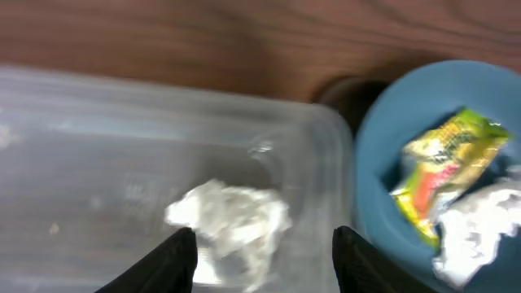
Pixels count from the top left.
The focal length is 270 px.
Numbering the items starting from the image's right edge, which gets number 1, the yellow-green wrapper near (444, 166) or the crumpled white tissue near (232, 219)?
Options: the crumpled white tissue | the yellow-green wrapper
the yellow-green wrapper
A cursor meant for the crumpled white tissue near (232, 219) was placed on the yellow-green wrapper near (444, 166) by mistake. Which direction, as seen in this photo, corrects it: left or right?
Options: right | left
left
Would a gripper nudging the dark blue plate near (378, 170) straight to the image's closest side edge push it left or right?
Options: right | left
right
After turning the picture upside down, would the yellow-green wrapper near (444, 166) end up nearer the bottom edge than the crumpled white tissue near (232, 219)?
Options: yes | no
yes
